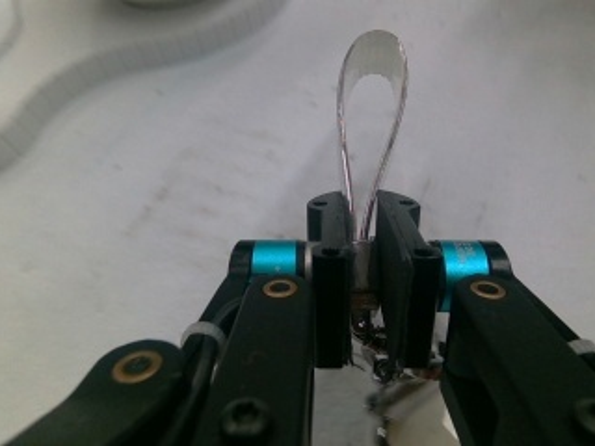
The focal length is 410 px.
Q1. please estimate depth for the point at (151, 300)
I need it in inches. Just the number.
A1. 5.7

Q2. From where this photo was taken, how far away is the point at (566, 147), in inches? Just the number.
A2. 6.4

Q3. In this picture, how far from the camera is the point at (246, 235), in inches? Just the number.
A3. 6.1

